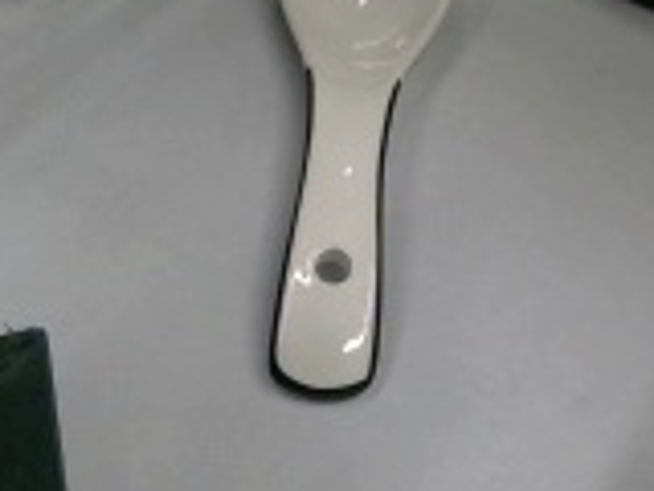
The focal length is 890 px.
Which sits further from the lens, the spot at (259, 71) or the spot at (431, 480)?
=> the spot at (259, 71)
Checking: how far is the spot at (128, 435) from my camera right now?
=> about 138 mm
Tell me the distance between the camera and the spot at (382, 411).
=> about 143 mm
